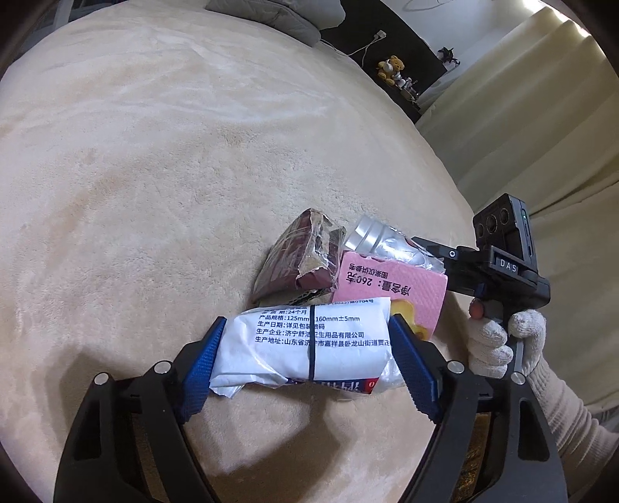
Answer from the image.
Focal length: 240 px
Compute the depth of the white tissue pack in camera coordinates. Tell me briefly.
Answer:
The white tissue pack sits 89 mm from the camera.
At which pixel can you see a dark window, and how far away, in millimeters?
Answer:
This photo doesn't show any dark window.
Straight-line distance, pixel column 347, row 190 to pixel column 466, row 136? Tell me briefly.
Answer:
Measured point to point, pixel column 347, row 190 and pixel column 466, row 136 are 1720 mm apart.
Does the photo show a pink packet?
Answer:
Yes.
